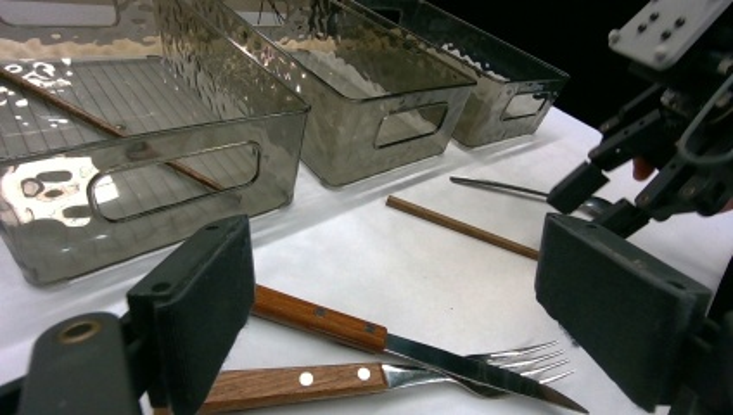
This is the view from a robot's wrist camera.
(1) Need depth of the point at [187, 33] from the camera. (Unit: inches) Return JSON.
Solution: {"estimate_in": 12.6}
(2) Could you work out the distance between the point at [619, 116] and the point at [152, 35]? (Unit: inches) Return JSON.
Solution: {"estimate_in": 16.6}
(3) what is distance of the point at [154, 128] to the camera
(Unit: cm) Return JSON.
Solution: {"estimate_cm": 29.5}
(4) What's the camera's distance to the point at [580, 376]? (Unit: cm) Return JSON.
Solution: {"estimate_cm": 21.7}
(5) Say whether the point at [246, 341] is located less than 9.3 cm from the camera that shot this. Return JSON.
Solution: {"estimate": false}
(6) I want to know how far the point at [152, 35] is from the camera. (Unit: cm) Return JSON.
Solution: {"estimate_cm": 37.3}
